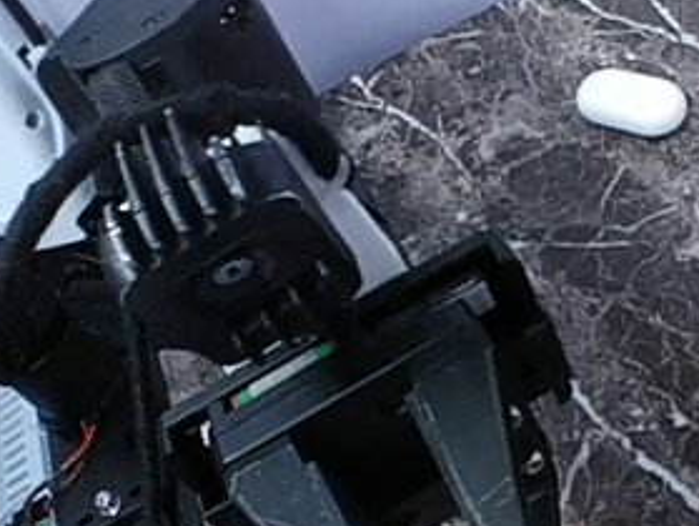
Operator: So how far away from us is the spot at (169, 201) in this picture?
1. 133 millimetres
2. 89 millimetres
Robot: 1
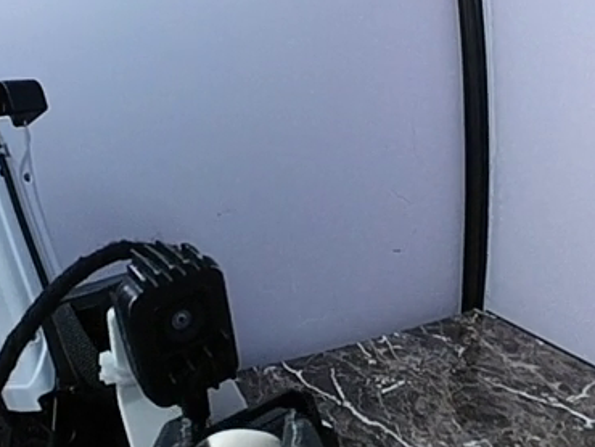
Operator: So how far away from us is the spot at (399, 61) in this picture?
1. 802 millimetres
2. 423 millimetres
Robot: 1
